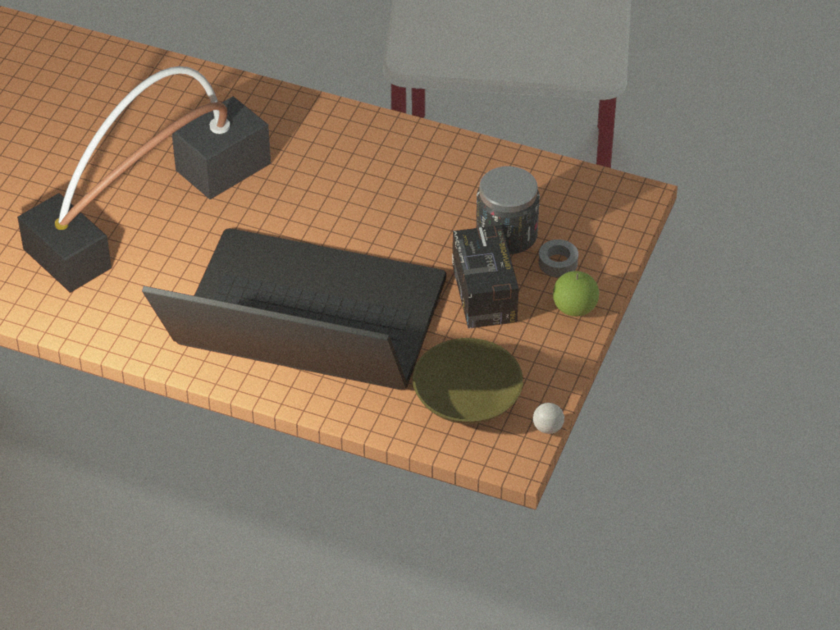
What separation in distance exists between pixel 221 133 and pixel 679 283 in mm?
1451

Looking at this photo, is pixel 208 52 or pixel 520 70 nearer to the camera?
pixel 520 70

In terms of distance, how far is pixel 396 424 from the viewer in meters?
3.05

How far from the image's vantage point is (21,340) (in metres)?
3.16

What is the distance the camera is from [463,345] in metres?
3.11

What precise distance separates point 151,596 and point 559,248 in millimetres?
1162

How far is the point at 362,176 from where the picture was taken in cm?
336.4

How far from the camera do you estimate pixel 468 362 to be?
3.11 m

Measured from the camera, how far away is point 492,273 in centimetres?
314.1

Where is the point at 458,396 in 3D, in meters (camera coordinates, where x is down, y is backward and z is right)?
(0.106, -3.081, 0.050)

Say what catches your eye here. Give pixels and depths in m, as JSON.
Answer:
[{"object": "jar", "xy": [509, 206], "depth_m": 3.188}, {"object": "bowl", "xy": [467, 380], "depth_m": 3.100}]

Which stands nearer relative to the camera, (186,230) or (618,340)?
(186,230)

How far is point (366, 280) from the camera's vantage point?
3.21 meters

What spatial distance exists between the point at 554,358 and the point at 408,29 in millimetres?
1334

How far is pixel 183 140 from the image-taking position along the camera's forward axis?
3300 mm

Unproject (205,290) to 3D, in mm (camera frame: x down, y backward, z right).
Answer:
(-33, -3198, -290)

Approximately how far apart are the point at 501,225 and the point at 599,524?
106.6cm
